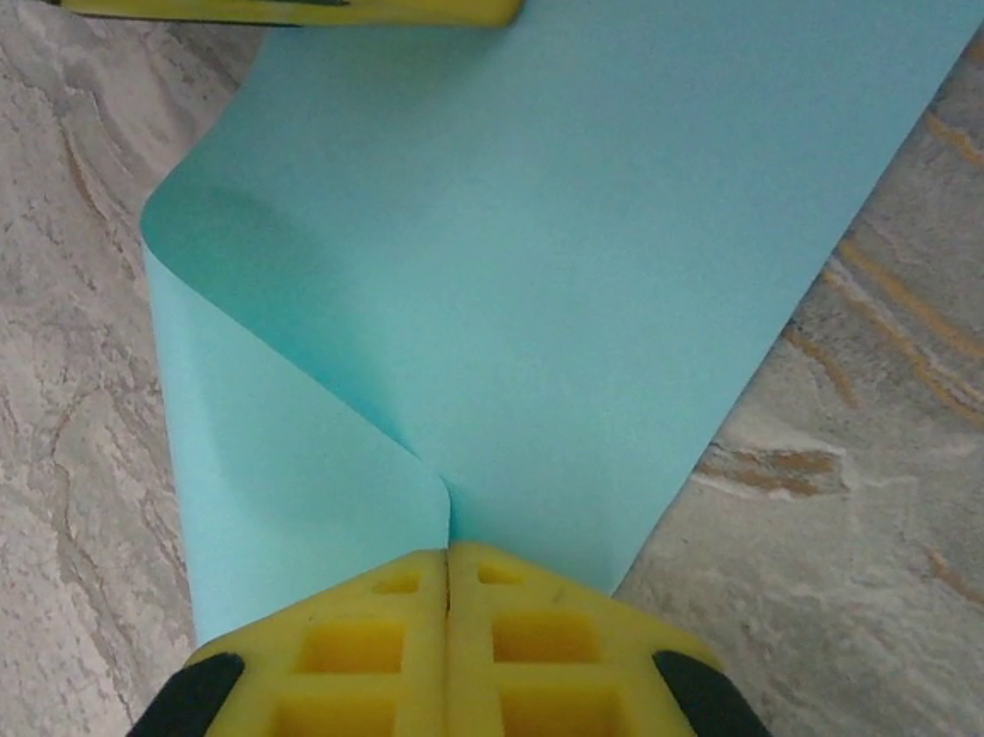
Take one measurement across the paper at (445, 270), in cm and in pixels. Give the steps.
Real size ≈ 11.1 cm
Edges: (154, 306), (848, 221)
Size in the image = sqrt((848 - 154)^2 + (306 - 221)^2) = 699 px
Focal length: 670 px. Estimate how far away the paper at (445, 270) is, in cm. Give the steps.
Depth = focal length * real size / size in the image = 670 * 11.1 / 699 = 10.6 cm
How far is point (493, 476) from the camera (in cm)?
9.7
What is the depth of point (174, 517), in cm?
12.5
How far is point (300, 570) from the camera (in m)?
0.104
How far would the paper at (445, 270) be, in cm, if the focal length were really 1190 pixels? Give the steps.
Depth = focal length * real size / size in the image = 1190 * 11.1 / 699 = 18.9 cm
